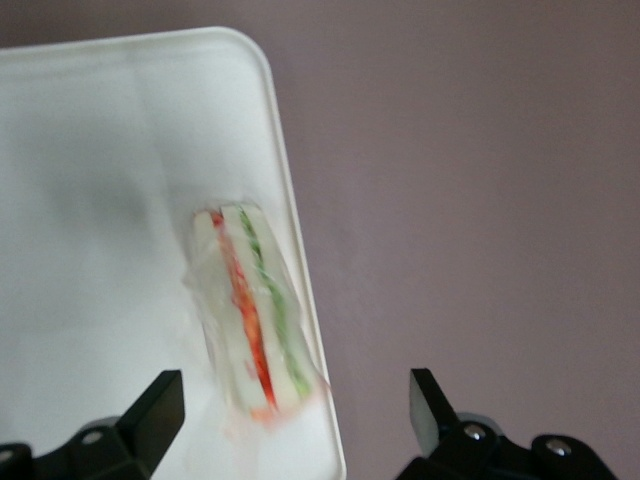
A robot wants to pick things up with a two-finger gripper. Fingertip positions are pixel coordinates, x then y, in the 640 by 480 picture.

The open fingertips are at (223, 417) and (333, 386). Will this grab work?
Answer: No

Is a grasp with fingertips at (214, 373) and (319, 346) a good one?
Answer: Yes

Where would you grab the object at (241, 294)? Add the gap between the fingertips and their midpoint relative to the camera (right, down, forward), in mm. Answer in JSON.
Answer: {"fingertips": [[203, 348], [321, 325]], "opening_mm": 90, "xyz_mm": [-45, 73, 291]}

